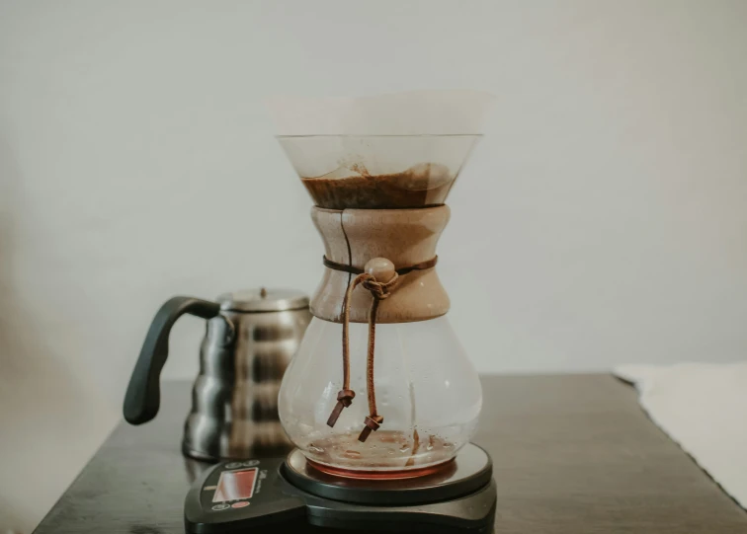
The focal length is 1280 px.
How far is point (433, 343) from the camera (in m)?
0.82
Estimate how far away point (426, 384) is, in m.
0.81
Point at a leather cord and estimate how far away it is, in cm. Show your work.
Pixel: (373, 310)
Opposite edges: (358, 438), (373, 276)
Span in the image = sqrt((373 - 358)^2 + (438 - 276)^2) = 163 px
Physical span: about 9.9 cm
Depth = focal length * physical span / span in the image = 1280 * 9.9 / 163 = 77.7 cm
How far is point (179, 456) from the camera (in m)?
0.97
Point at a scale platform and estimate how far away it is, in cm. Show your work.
Pixel: (341, 496)
Opposite edges: (187, 499), (495, 496)
Span in the image = sqrt((495 - 187)^2 + (499 - 496)^2) = 308 px
Physical span: about 19.0 cm
Depth = focal length * physical span / span in the image = 1280 * 19.0 / 308 = 79.0 cm
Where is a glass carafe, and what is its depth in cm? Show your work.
Pixel: (406, 322)
Opposite edges: (379, 135), (382, 473)
Span in the image = sqrt((382 - 379)^2 + (473 - 135)^2) = 338 px
Physical span: about 21.4 cm
Depth = focal length * physical span / span in the image = 1280 * 21.4 / 338 = 81.0 cm
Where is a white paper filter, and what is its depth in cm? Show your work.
Pixel: (382, 114)
Opposite edges: (274, 116), (487, 109)
Span in the image = sqrt((487 - 274)^2 + (116 - 109)^2) = 213 px
Physical span: about 13.6 cm
Depth = focal length * physical span / span in the image = 1280 * 13.6 / 213 = 81.7 cm
